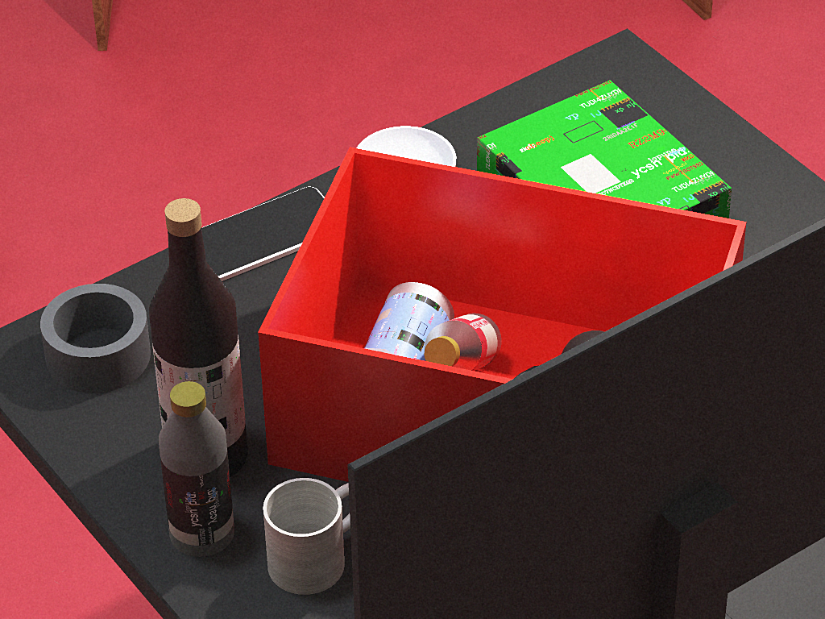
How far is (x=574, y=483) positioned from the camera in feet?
6.208

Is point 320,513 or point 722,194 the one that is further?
point 722,194

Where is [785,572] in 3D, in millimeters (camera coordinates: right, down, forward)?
(329, 232, 2307)

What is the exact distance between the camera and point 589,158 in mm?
2619

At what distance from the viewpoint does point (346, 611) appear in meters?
2.282

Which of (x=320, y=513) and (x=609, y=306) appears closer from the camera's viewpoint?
(x=320, y=513)

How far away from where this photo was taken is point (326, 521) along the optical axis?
2318 mm

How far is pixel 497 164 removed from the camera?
263.1cm

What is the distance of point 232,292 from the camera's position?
8.446 ft

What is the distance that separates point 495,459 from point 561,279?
69.7cm

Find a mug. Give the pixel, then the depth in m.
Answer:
(305, 534), 2.244 m

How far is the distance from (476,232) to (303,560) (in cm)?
39.7

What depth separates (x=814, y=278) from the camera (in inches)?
75.74

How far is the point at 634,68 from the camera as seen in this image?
2.819 m

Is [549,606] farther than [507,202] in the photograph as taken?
No

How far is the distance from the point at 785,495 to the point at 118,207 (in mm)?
1915

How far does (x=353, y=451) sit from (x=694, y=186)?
1.552 feet

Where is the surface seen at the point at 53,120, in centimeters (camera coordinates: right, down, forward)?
(-54.5, -28.7, 397.8)
